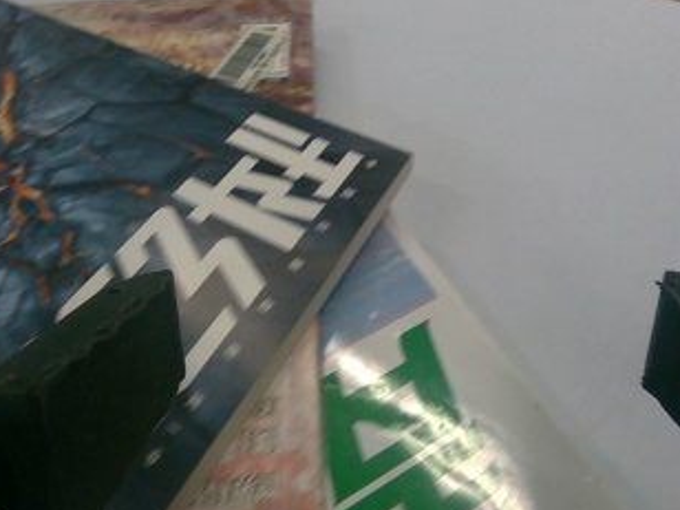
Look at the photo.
**Looking at this photo, is the spot at pixel (486, 367) or the spot at pixel (336, 29) farther from where the picture was taken? Answer in JSON.**
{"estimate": "spot at pixel (336, 29)"}

**Work out whether the spot at pixel (420, 460) or the spot at pixel (164, 219) is the more distant one. Answer in JSON.**
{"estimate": "spot at pixel (164, 219)"}

**Please verify whether the lens is less than 100 mm from the spot at pixel (146, 248). Answer in JSON.**
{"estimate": false}

**Please tell me the depth of the spot at pixel (588, 431) as seen from the camera. Measure in millimetres. A rough figure will do. Answer in JSON.**
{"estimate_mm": 126}

